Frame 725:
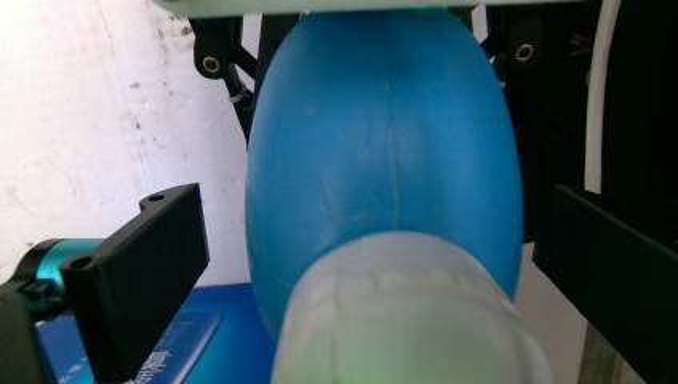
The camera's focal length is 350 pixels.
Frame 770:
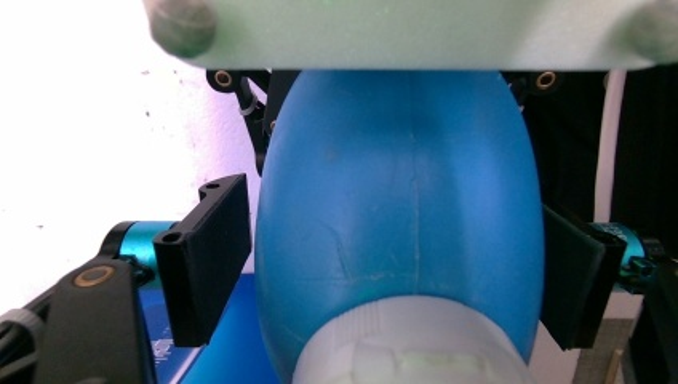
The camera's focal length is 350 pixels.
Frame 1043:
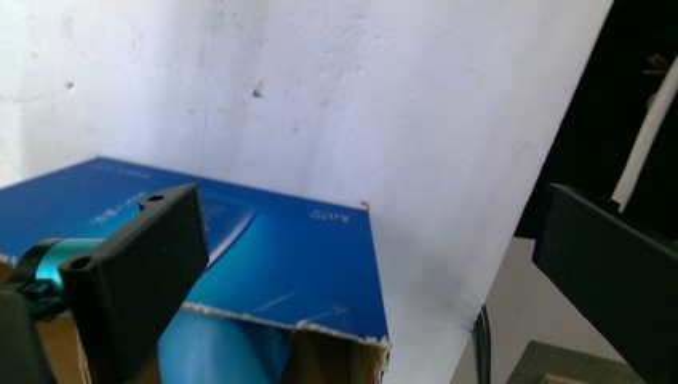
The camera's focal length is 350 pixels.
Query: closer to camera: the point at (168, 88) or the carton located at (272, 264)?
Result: carton located at (272, 264)
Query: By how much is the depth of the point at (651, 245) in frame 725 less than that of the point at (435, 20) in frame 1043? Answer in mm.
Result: 200
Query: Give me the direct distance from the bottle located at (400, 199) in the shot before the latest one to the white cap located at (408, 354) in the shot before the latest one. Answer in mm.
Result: 23
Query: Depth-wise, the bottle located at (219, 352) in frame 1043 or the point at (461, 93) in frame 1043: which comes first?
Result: bottle located at (219, 352) in frame 1043
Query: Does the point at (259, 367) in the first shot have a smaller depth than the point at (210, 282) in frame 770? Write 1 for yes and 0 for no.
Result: 0
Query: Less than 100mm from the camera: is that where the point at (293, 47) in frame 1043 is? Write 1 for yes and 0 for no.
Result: 0
